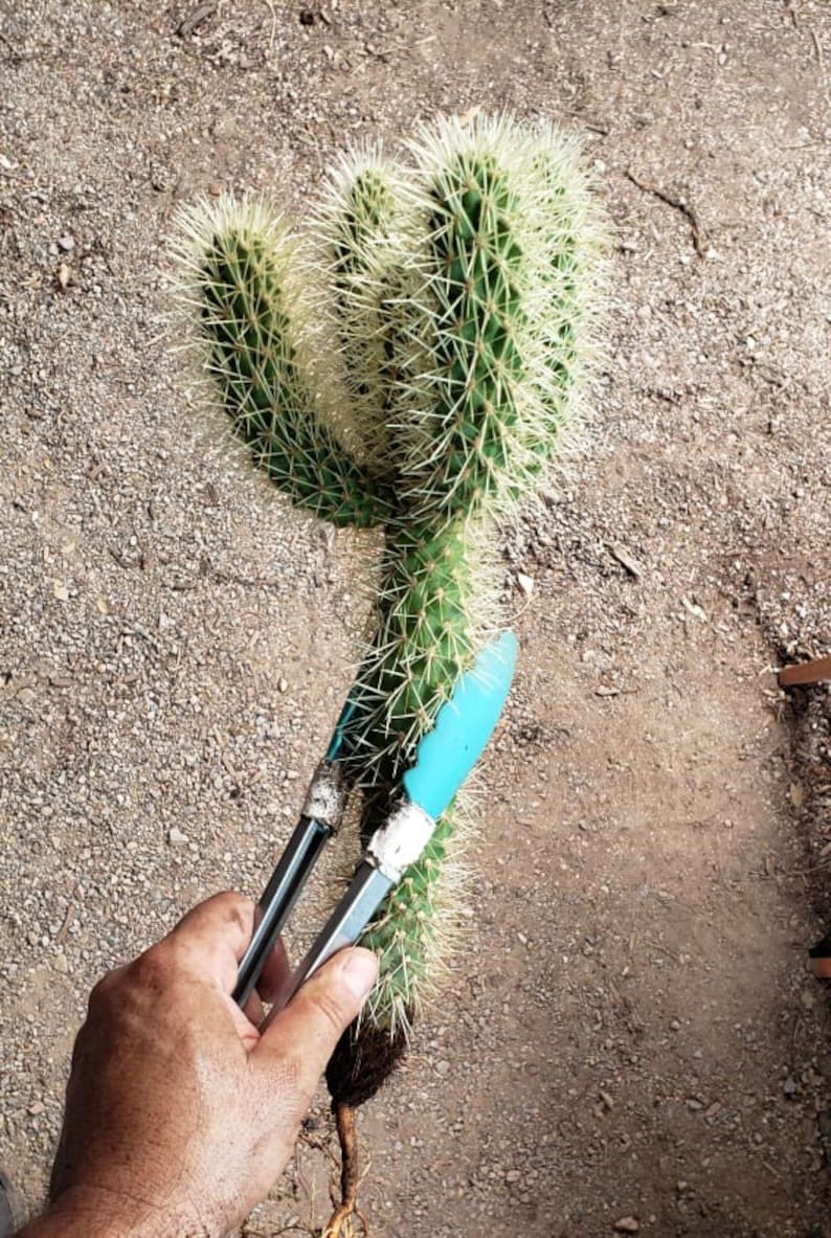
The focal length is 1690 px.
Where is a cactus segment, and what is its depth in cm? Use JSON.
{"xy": [411, 428], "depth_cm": 59.7}
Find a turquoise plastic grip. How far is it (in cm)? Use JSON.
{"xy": [461, 728], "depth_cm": 63.9}
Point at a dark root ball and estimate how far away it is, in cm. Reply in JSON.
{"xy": [363, 1063], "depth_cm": 69.6}
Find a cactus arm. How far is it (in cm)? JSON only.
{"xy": [271, 367], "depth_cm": 63.2}
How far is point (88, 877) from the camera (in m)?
0.910
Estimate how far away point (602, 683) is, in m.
0.929
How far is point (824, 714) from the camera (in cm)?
93.0
